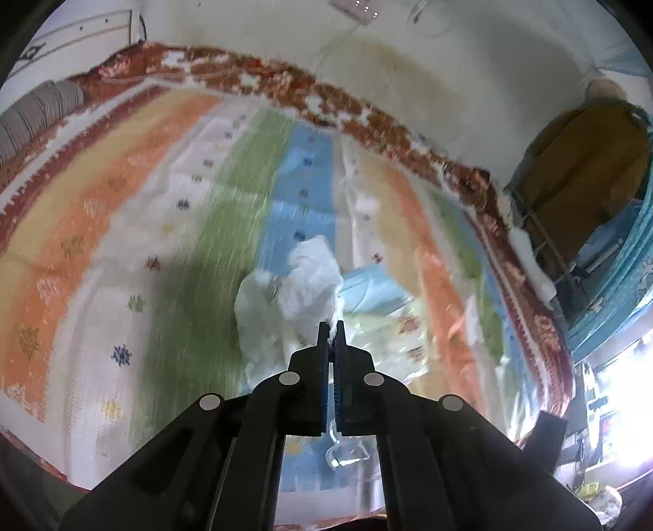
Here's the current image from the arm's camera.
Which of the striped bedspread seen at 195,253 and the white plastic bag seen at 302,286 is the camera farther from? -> the striped bedspread
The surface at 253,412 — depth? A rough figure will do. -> roughly 6 cm
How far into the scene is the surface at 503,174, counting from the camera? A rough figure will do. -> roughly 108 cm
